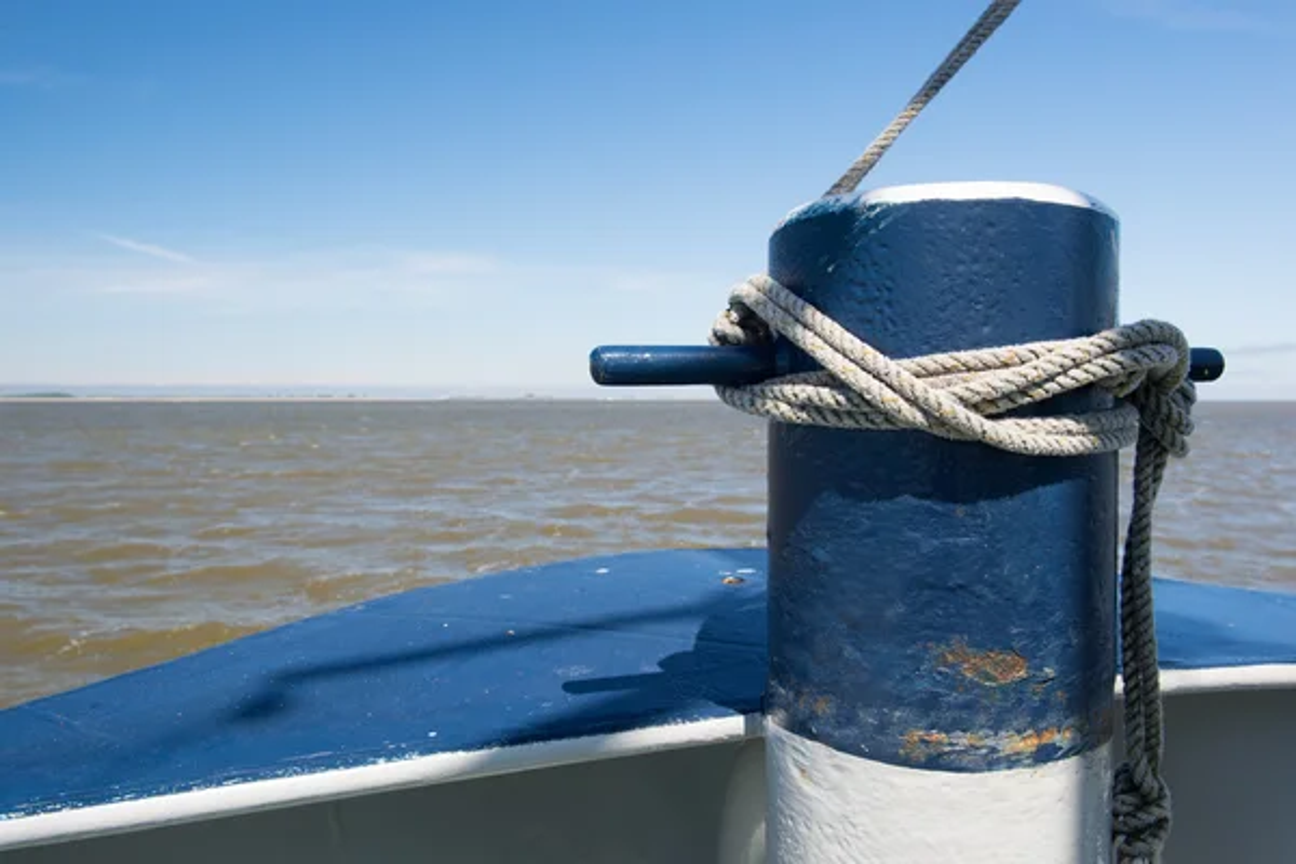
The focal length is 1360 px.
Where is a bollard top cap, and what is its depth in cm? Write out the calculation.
Location: (957, 193)
Edges: (785, 219), (1100, 201)
Size in the image = sqrt((1100 - 785)^2 + (219 - 201)^2) = 316 px
Physical size: about 16.7 cm
Depth = focal length * physical size / size in the image = 1360 * 16.7 / 316 = 71.9 cm
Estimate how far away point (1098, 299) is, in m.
0.746
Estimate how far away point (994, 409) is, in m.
0.703
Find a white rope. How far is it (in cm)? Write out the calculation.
Location: (975, 420)
Edges: (767, 277), (1169, 826)
Size in the image = sqrt((1169 - 767)^2 + (826 - 277)^2) = 680 px
Physical size: about 36.5 cm
Depth = focal length * physical size / size in the image = 1360 * 36.5 / 680 = 73.0 cm
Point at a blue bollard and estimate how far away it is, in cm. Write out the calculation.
Location: (942, 554)
Edges: (936, 858), (955, 184)
Size in the image = sqrt((955 - 936)^2 + (858 - 184)^2) = 674 px
Physical size: about 36.1 cm
Depth = focal length * physical size / size in the image = 1360 * 36.1 / 674 = 72.8 cm
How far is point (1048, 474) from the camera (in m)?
0.722
